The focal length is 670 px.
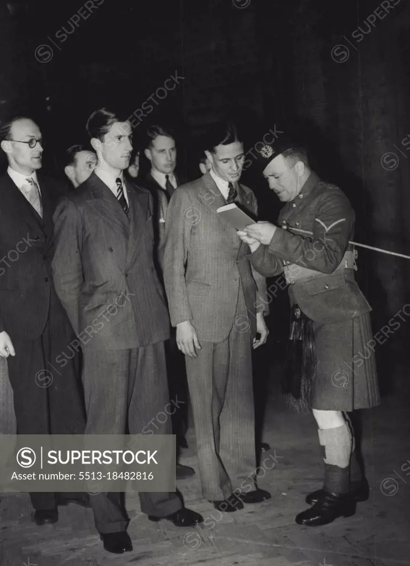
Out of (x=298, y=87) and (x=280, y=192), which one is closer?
(x=280, y=192)

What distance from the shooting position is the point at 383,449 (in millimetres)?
4383

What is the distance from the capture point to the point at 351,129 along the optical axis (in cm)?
761

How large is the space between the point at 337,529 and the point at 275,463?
1012 millimetres

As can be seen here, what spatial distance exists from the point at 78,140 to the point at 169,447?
10.5 ft

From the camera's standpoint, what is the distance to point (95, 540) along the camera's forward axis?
10.5ft

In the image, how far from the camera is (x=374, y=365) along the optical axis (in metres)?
3.35

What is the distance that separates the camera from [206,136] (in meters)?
3.40

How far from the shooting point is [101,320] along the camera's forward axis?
3.13 meters

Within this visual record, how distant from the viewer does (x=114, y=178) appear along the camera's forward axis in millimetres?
3207

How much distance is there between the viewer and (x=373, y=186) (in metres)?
7.59

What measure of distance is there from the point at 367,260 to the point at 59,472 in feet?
16.8

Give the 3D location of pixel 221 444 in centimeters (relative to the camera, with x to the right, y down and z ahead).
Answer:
(9, 86, 359)

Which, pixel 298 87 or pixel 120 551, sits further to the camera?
pixel 298 87

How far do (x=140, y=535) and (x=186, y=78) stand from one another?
5.99m

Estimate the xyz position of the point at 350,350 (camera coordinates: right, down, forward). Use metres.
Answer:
(0.70, 0.33, 3.26)

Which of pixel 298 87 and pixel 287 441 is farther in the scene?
pixel 298 87

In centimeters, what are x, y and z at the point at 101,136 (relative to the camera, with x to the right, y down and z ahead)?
(-48, -68, 314)

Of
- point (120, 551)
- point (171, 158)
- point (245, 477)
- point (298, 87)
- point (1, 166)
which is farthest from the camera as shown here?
point (298, 87)

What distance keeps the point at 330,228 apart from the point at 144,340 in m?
1.02

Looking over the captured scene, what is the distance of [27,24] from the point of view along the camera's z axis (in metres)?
6.64

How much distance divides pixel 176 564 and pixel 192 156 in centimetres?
503

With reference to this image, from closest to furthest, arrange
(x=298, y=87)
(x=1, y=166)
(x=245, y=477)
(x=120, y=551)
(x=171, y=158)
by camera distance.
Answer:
(x=120, y=551) → (x=245, y=477) → (x=171, y=158) → (x=1, y=166) → (x=298, y=87)
